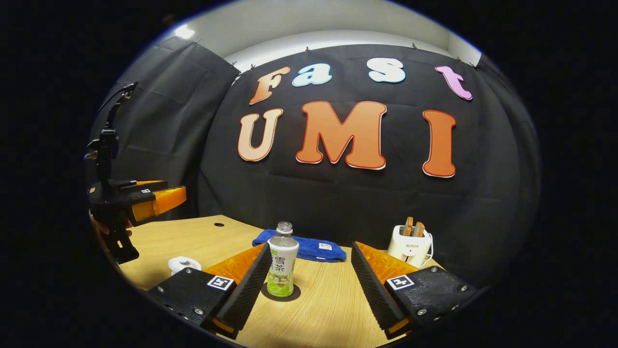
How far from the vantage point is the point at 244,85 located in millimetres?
955

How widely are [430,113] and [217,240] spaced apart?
3.228 ft

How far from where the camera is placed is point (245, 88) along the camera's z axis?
0.931 m

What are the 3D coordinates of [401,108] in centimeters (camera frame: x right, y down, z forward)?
(34.9, -30.6, 46.0)

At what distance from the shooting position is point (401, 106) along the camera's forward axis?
0.460 metres

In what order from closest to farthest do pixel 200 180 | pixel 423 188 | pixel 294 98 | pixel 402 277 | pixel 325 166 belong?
pixel 402 277 → pixel 423 188 → pixel 325 166 → pixel 294 98 → pixel 200 180

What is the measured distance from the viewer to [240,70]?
1141mm

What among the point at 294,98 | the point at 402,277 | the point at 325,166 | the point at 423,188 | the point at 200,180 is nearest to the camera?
the point at 402,277

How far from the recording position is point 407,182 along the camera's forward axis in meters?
0.447

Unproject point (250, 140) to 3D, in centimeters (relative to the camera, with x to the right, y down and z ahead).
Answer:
(-31.2, -22.9, 75.7)

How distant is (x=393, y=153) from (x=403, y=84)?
1.260 feet

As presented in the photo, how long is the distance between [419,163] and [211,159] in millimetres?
1126

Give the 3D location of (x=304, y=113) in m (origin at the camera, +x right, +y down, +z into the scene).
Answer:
(-0.025, -0.327, 0.638)

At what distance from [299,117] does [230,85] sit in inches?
41.73

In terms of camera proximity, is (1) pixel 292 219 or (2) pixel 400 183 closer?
(2) pixel 400 183

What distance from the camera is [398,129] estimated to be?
0.463 metres

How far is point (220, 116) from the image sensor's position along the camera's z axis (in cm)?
96.1

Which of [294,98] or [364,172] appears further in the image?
[294,98]

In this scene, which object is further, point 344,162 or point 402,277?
point 344,162

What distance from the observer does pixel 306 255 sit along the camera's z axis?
477mm

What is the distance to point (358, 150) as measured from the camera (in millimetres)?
519

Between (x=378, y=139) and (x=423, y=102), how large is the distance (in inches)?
11.41

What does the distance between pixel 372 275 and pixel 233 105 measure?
1.246 metres
